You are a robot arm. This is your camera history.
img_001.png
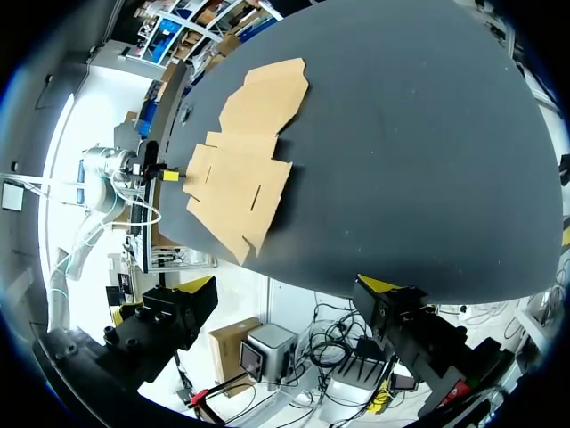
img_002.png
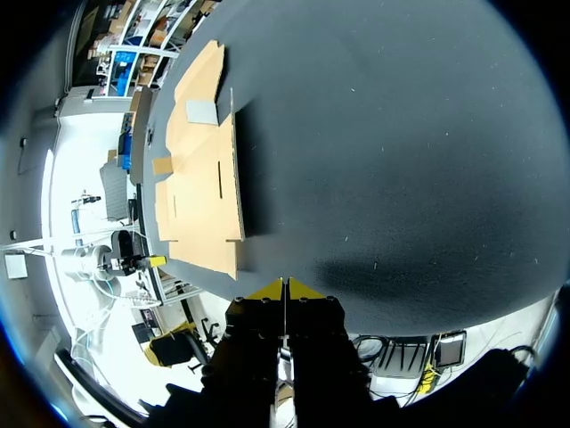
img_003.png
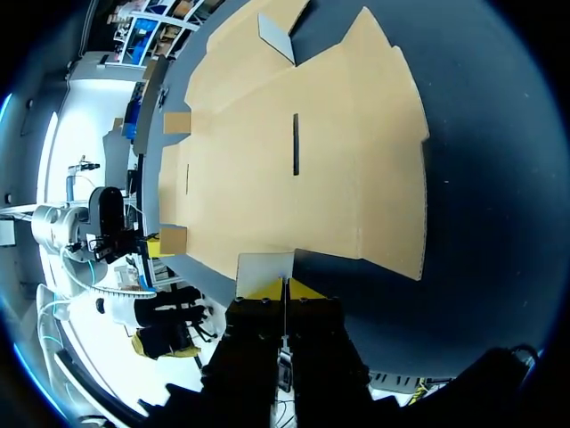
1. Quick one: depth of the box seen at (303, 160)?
roughly 0.115 m
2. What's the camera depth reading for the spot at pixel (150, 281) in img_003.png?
roughly 1.012 m
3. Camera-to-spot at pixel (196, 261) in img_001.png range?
roughly 1.608 m
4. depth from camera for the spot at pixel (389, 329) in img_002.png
roughly 0.097 m
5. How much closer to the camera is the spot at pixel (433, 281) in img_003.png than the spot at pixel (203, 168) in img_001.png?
0.373 m
